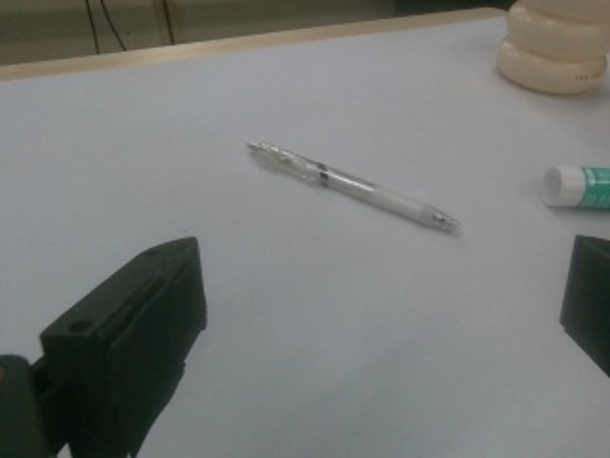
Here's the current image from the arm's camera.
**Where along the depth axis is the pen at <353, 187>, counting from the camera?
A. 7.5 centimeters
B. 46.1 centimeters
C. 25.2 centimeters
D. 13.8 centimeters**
C.

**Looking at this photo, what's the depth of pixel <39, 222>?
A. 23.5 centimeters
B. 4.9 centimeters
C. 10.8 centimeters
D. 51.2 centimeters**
A.

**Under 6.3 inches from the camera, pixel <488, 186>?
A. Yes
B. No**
B.

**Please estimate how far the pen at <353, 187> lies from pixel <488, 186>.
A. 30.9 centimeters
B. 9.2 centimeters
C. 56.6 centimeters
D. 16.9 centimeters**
B.

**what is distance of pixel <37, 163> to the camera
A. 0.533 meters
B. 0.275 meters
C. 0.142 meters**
B.

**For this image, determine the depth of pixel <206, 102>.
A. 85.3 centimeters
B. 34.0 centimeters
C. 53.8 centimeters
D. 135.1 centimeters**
B.

